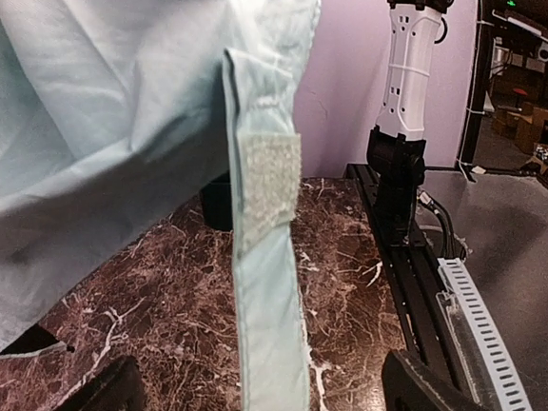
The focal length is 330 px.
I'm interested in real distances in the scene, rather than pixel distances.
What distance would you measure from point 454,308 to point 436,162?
1.540 feet

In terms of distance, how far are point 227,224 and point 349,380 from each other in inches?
11.77

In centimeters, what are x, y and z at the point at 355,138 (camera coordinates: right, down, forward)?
(18.4, -15.0, 71.2)

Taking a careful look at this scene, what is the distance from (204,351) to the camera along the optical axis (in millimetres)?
314

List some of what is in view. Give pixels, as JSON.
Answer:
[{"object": "strap", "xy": [266, 284]}]

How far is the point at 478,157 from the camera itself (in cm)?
72.6

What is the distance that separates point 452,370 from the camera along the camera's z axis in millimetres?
281

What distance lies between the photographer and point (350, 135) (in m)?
0.71

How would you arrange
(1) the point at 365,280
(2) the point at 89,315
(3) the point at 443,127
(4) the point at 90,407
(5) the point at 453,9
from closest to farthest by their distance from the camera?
(4) the point at 90,407, (2) the point at 89,315, (1) the point at 365,280, (5) the point at 453,9, (3) the point at 443,127

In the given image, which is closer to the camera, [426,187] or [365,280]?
[365,280]

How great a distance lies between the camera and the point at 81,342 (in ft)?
1.00

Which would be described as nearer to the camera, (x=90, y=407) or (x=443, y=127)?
(x=90, y=407)

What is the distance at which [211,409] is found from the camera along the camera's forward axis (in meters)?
0.26

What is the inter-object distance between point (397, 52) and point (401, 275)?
0.30 metres

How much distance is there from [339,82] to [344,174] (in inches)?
8.40

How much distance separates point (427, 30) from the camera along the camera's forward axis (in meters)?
0.36

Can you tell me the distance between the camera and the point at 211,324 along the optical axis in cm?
34.5

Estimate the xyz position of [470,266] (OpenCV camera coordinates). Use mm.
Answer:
(292, 91, 419)
